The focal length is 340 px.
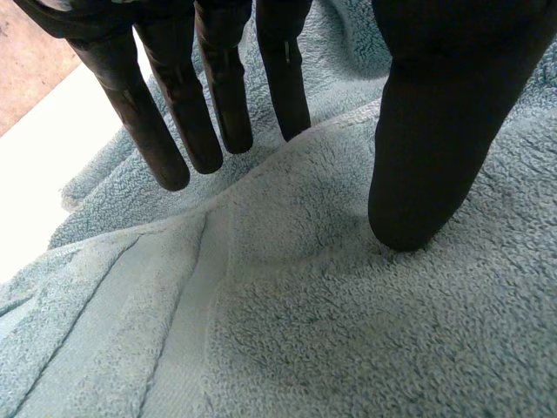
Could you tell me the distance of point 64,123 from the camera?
19.49 inches

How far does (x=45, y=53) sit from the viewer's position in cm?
62.1

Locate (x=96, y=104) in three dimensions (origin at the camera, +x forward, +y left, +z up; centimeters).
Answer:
(50.9, 27.5, 16.2)

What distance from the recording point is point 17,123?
1.851 ft

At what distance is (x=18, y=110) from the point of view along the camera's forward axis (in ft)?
1.877

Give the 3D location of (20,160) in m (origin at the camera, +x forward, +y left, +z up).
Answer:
(0.449, 0.344, 0.068)

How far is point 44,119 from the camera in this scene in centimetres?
53.1

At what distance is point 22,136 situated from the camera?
512 mm

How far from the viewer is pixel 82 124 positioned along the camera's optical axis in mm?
469

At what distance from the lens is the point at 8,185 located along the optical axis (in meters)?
0.408

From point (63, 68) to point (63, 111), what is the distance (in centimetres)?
17.8

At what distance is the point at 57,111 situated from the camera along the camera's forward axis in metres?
0.542

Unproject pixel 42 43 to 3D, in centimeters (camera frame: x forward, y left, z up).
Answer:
(61.8, 43.2, 30.8)
